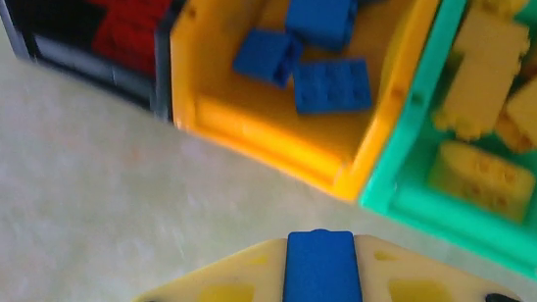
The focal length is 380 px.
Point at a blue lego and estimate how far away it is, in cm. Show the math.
Position in the image: (321, 263)
Opposite edges: (284, 285), (360, 285)
Size in pixels = 360 - 284 = 76 px
Real size ≈ 1.4 cm
Distance from the camera = focal length * real size / size in pixels = 380 * 1.4 / 76 = 7.0 cm
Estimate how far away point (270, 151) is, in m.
0.223
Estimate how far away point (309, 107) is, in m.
0.241
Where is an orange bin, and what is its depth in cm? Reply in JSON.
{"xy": [262, 135], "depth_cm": 21.9}
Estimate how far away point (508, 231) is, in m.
0.201
